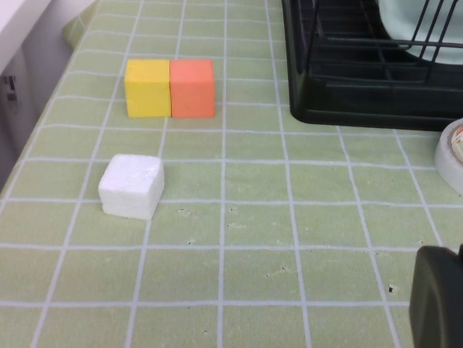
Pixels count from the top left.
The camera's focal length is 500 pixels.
farther object (the orange block at x=192, y=88 | the small white block at x=131, y=185) ... orange block
the orange block at x=192, y=88_width (mm) ... 37
the small white block at x=131, y=185 physical width (mm) ... 43
the yellow block at x=148, y=88 distance from lens (mm) ... 417
